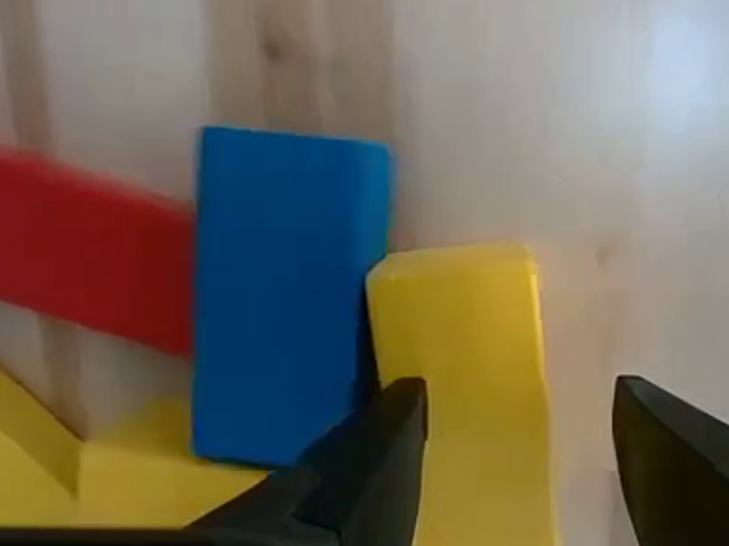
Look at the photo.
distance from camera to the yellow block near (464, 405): 10.3cm
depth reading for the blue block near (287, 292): 10.6cm
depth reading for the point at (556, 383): 12.8cm
